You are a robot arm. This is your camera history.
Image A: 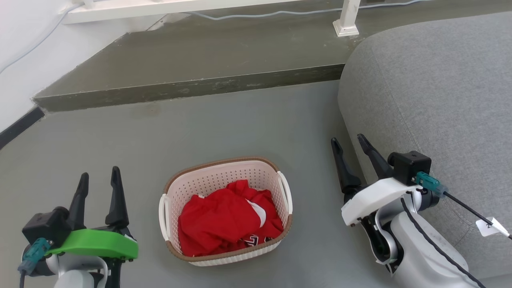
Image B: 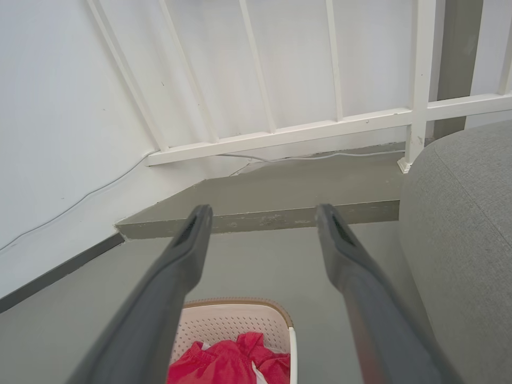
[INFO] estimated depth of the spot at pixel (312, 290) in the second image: 59 centimetres.
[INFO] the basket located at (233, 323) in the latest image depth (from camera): 49 centimetres.
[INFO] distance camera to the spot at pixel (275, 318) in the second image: 45 centimetres.
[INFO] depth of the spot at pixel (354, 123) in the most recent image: 69 centimetres.
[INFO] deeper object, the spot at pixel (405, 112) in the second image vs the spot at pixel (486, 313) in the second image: The spot at pixel (405, 112) in the second image.
